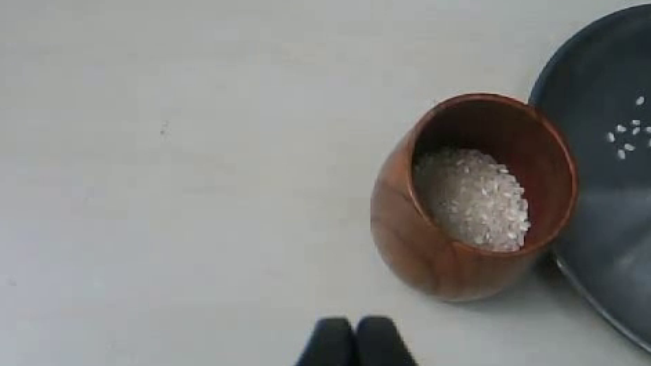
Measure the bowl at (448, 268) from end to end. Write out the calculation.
True size ≈ 8.7 cm
Opposite edges: (398, 277), (543, 117)
Apparent size = sqrt((543 - 398)^2 + (277 - 117)^2) = 216 px
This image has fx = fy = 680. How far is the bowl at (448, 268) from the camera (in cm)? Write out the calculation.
Depth = focal length * true size / apparent size = 680 * 8.7 / 216 = 27.4 cm
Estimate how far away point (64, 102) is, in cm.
32.2
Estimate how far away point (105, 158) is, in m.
0.315
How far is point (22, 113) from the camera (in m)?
0.317
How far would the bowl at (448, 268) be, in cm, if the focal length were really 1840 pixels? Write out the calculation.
Depth = focal length * true size / apparent size = 1840 * 8.7 / 216 = 74.1 cm
